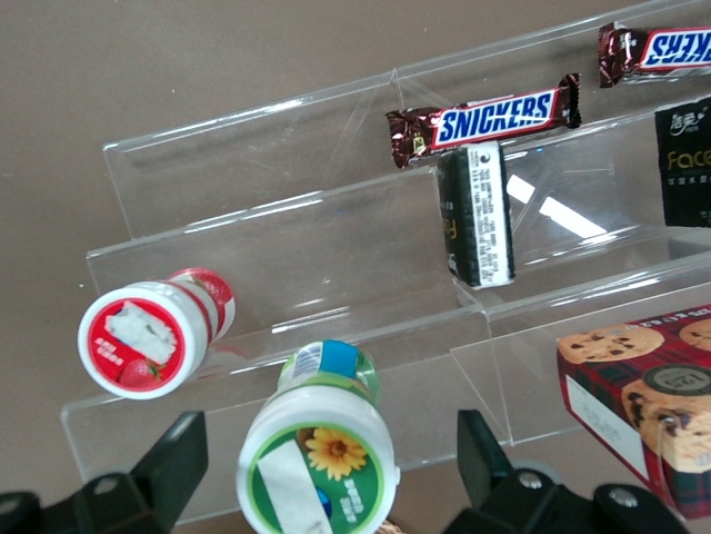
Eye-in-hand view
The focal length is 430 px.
> Please tell me the depth of the green gum at pixel [316, 466] as seen from the camera.
140 millimeters.
> Is distance camera to point [603, 129] smaller than 600 millimeters? True or false?
True.
> Which is farther from the spot the photo was taken from, point [419, 247] or point [70, 514]?
Point [419, 247].
> distance camera point [662, 100]
351 millimeters.
> Not the pixel distance, the real one: how far is point [261, 137] from the green gum at pixel [316, 466]?
282 millimeters.
> What distance separates point [78, 165] from point [419, 247]?
293 millimeters.
